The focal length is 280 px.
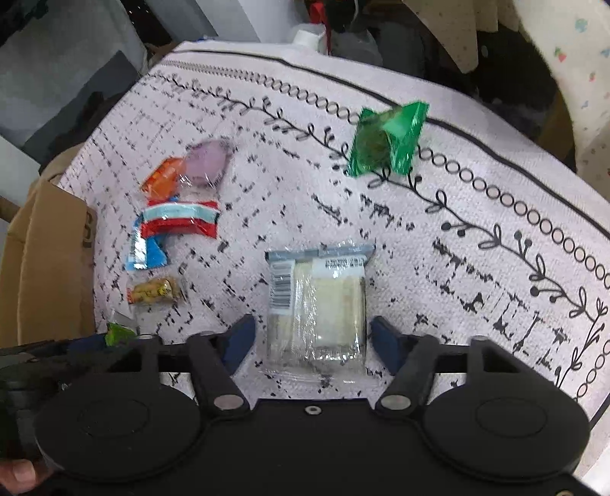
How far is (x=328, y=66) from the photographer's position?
0.732 feet

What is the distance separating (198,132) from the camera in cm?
25.1

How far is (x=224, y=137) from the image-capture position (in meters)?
0.233

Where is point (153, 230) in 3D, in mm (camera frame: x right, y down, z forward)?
(-126, -16, 199)

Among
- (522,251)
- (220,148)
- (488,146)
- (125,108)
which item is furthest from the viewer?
(125,108)

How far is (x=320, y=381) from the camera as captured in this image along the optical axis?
0.152 meters

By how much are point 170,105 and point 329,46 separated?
0.465m

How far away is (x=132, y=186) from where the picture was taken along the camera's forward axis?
26.1 centimetres

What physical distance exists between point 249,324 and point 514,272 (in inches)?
5.86

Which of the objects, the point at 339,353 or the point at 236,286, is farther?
the point at 236,286

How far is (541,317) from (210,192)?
25.5 centimetres

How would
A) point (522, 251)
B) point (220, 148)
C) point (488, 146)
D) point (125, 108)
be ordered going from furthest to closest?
point (125, 108)
point (220, 148)
point (488, 146)
point (522, 251)

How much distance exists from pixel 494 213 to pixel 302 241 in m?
0.125

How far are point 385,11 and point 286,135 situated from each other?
0.522 m

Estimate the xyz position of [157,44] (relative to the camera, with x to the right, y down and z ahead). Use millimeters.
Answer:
(-955, -1260, 1199)

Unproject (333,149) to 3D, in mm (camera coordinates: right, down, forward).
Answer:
(14, -74, 199)

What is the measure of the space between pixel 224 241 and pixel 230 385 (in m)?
0.152

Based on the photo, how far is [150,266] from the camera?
200 mm

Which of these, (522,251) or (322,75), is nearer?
(522,251)

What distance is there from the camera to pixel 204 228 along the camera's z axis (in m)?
0.200

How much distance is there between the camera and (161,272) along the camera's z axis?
20.7 centimetres

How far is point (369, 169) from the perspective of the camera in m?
0.185

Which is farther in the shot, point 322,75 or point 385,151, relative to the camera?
point 322,75
